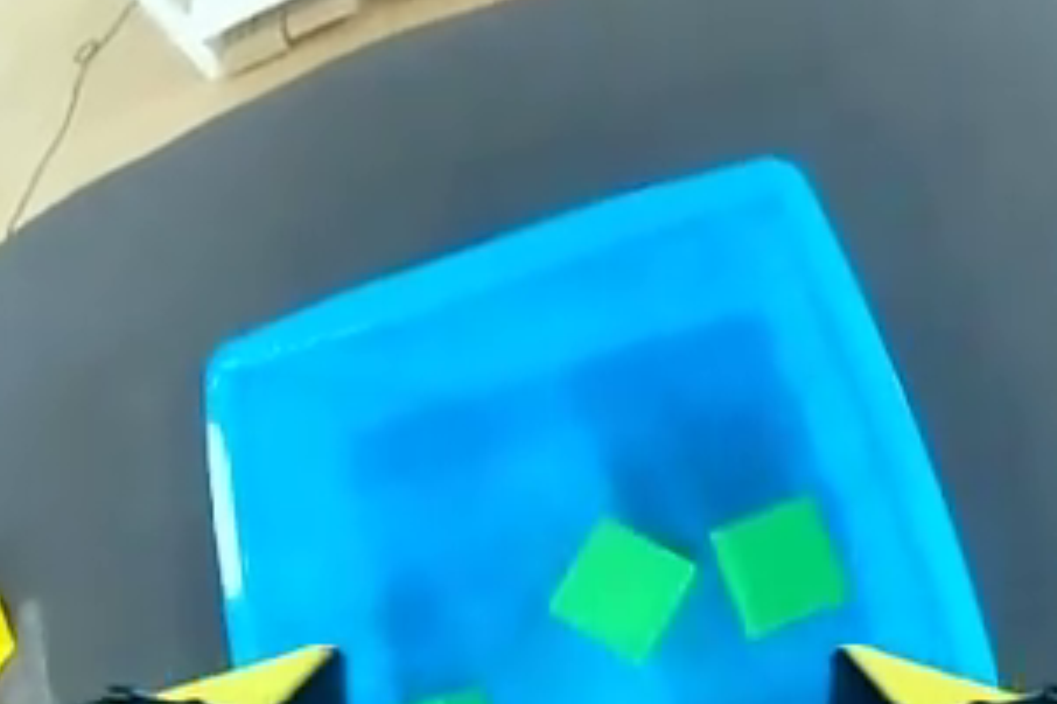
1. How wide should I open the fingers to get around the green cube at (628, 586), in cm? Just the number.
2.8
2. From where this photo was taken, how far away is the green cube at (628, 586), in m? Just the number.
0.189
